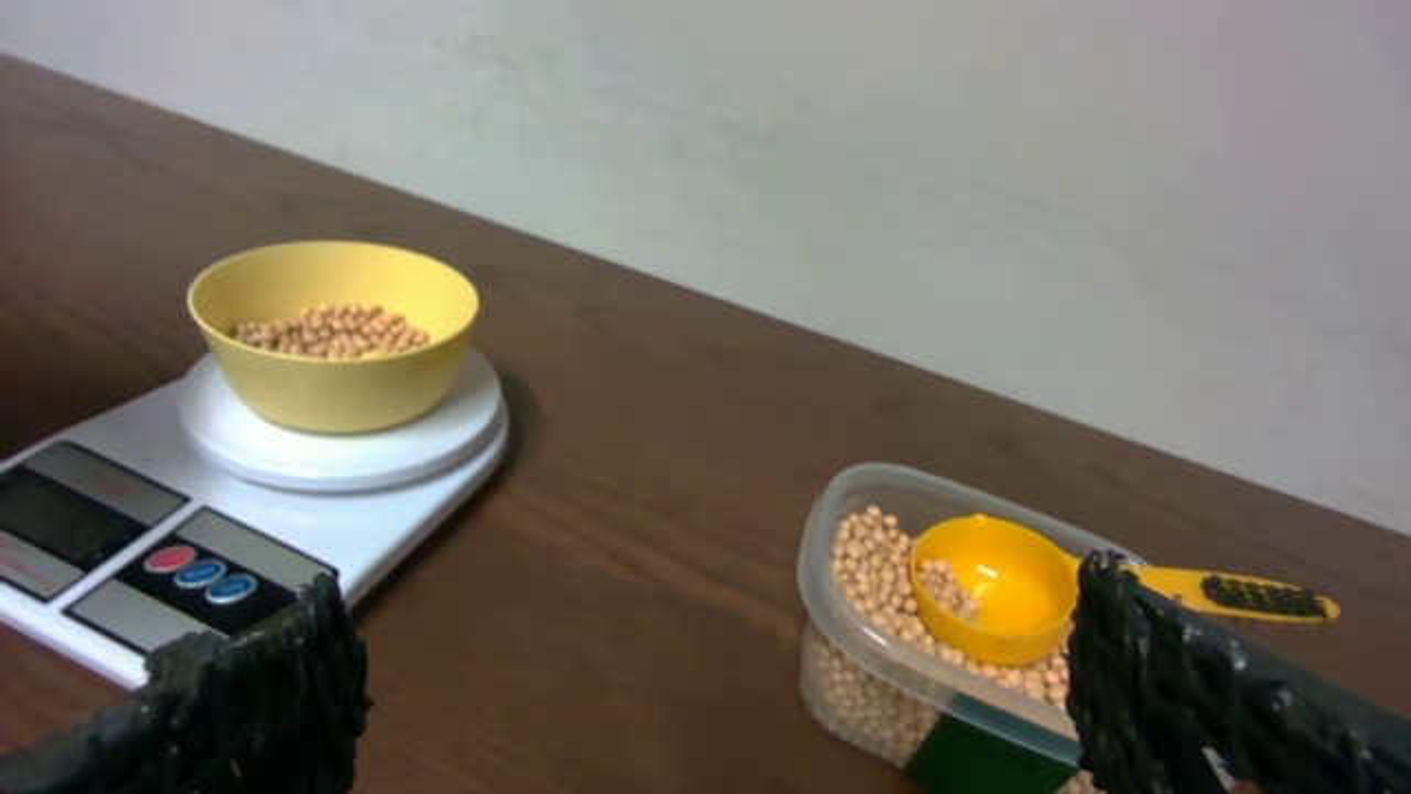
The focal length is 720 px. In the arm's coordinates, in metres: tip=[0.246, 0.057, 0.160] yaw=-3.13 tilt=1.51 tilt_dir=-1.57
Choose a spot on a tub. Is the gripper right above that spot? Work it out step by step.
Tub: at (849, 660)
Spot straight below the gripper: below the picture
Error right in the picture ≈ 0.079 m
Error up in the picture ≈ 0.112 m
Picture right, in the arm's axes = (cos(yaw), sin(yaw)) = (cos(-3.13), sin(-3.13)) = (-1.000, -0.012)
Picture up, in the arm's axes = (-sin(yaw), cos(yaw)) = (0.012, -1.000)
Move = error right * picture right + error up * picture up = 0.079 * (-1.000, -0.012) + 0.112 * (0.012, -1.000) = (-0.078, -0.113) m
New position = tip + move = (0.246, 0.057) + (-0.078, -0.113) = (0.168, -0.056) m
Distance to move = sqrt((-0.078)^2 + (-0.113)^2) = 0.137 m
Lined up (within 0.02 m)? 0.137 >= 0.02, so no
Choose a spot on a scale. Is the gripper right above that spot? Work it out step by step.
Scale: at (133, 550)
Spot straight below the gripper: below the picture
Error right in the picture ≈ -0.184 m
Error up in the picture ≈ 0.134 m
Picture right, in the arm's axes = (cos(yaw), sin(yaw)) = (cos(-3.13), sin(-3.13)) = (-1.000, -0.012)
Picture up, in the arm's axes = (-sin(yaw), cos(yaw)) = (0.012, -1.000)
Move = error right * picture right + error up * picture up = -0.184 * (-1.000, -0.012) + 0.134 * (0.012, -1.000) = (0.186, -0.132) m
New position = tip + move = (0.246, 0.057) + (0.186, -0.132) = (0.432, -0.075) m
Distance to move = sqrt(0.186^2 + (-0.132)^2) = 0.228 m
Lined up (within 0.02 m)? 0.228 >= 0.02, so no
